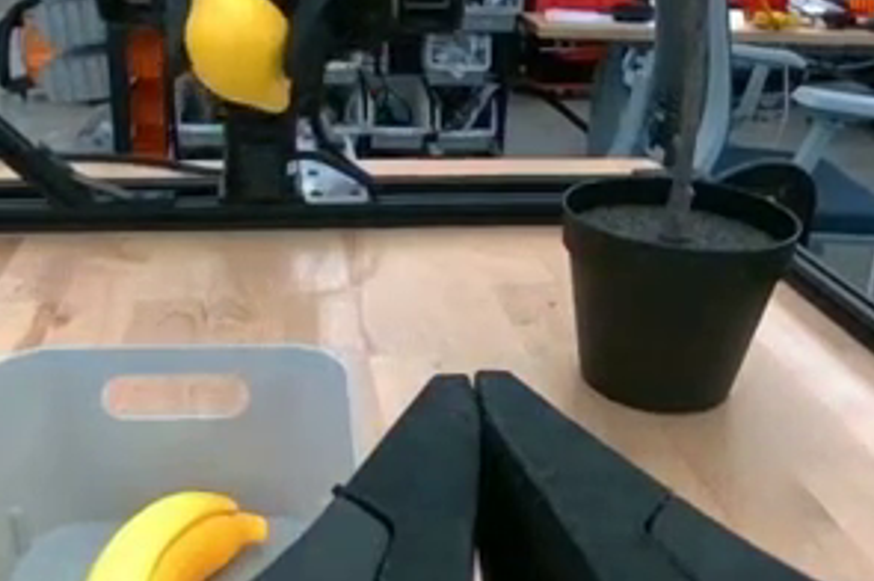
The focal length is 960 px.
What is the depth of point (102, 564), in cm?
32.7
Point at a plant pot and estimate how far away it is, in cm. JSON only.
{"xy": [671, 300], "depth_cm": 46.1}
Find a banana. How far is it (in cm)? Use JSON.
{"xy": [188, 535], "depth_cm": 34.9}
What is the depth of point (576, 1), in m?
2.583
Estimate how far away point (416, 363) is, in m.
0.538
